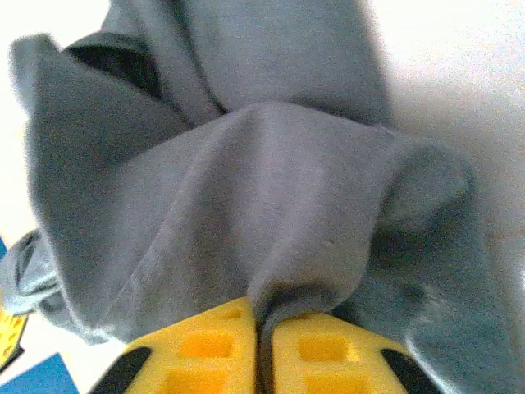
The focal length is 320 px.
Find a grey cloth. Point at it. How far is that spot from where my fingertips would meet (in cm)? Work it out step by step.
Where the fingertips would meet: pixel (265, 312), depth: about 9.4 cm
Grey cloth: pixel (299, 208), depth: about 8.0 cm
Ahead = object depth - fingertip depth = 8.0 - 9.4 = -1.4 cm
Right of the fingertips: about 0.8 cm
Down from the fingertips: about -3.1 cm
Straight-line distance = sqrt(ahead^2 + right^2 + down^2) = sqrt((-1.4)^2 + 0.8^2 + (-3.1)^2) = 3.5 cm
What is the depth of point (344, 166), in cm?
8.0
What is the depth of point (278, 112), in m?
0.095
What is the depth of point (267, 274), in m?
0.076
